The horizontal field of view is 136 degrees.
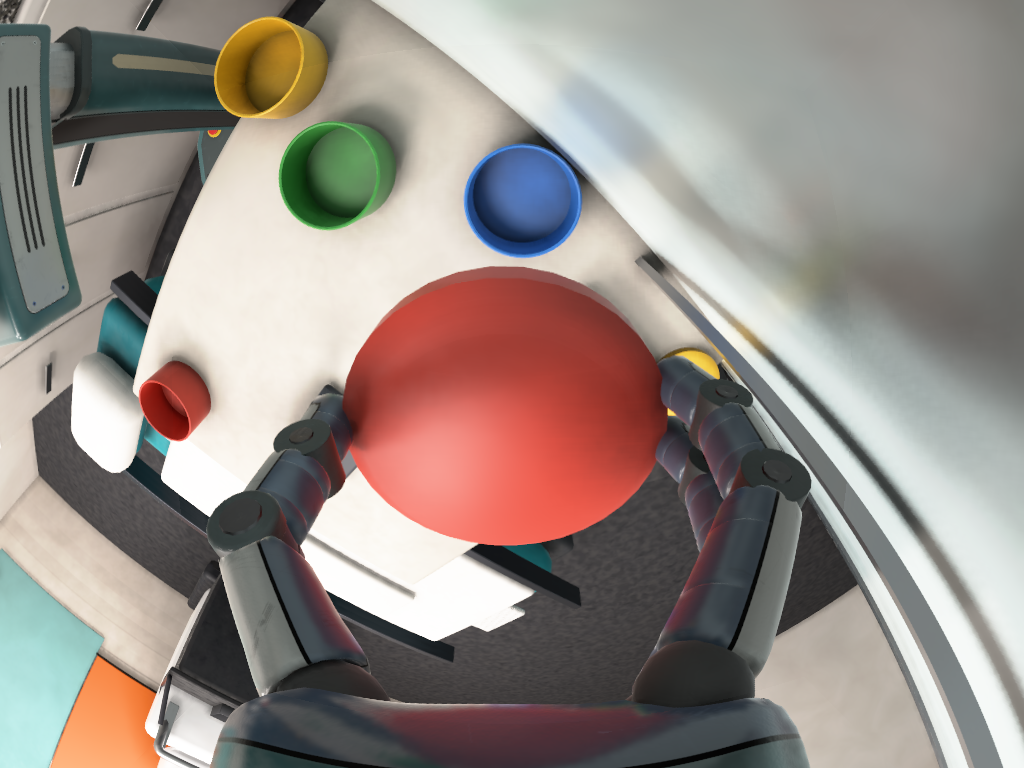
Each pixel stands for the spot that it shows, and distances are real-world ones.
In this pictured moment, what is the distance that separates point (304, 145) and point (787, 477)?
0.434 metres

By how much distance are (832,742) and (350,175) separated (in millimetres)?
3788

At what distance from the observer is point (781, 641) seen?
253.3 centimetres

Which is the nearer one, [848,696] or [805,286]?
[805,286]

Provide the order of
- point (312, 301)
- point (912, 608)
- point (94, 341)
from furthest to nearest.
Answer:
point (94, 341) > point (312, 301) > point (912, 608)

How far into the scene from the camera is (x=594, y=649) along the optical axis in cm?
244.6

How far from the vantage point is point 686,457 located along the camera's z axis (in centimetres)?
10.6

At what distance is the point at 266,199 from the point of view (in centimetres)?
38.1

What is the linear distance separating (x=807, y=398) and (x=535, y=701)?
3.925m

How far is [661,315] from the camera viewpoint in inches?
17.73

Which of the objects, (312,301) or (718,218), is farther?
(312,301)

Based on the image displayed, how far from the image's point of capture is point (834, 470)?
0.451 ft

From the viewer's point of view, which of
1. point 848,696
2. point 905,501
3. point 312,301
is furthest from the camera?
point 848,696

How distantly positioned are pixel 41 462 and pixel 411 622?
3.130 metres

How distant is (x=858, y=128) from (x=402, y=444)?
11.3 centimetres

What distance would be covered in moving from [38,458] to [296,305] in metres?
3.538

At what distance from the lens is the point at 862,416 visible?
109 millimetres

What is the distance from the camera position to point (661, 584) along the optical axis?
204.8cm

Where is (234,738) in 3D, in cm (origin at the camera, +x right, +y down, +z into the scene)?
(-3.1, 4.0, 3.0)

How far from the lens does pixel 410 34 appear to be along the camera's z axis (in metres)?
0.304

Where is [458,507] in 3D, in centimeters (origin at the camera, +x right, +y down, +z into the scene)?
(-1.6, 3.6, 12.2)

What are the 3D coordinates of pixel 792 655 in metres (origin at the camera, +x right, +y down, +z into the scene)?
(2.162, 2.093, 2.378)

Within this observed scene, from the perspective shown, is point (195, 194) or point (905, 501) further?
point (195, 194)
